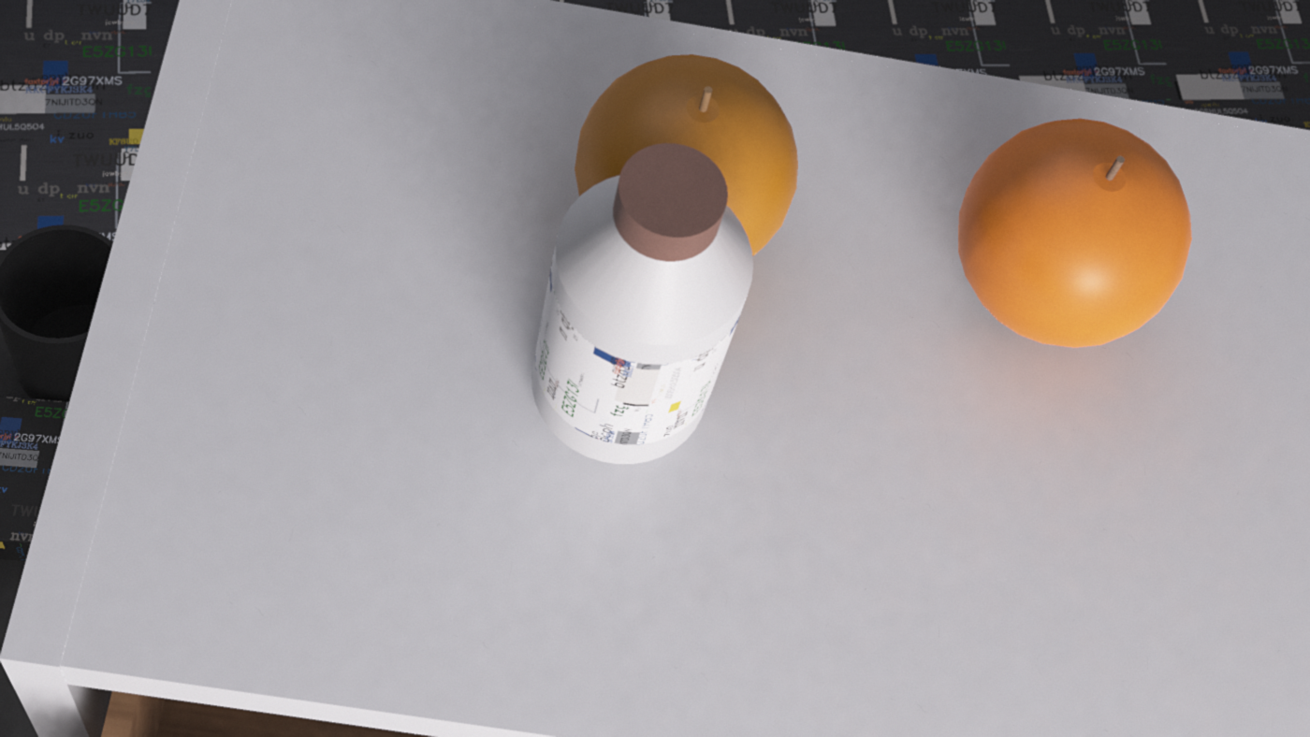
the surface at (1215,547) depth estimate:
24.9 inches
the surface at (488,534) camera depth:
23.6 inches
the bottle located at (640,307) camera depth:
21.2 inches
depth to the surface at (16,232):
75.6 inches
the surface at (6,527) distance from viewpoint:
40.6 inches
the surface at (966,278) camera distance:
26.3 inches
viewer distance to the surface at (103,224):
76.3 inches
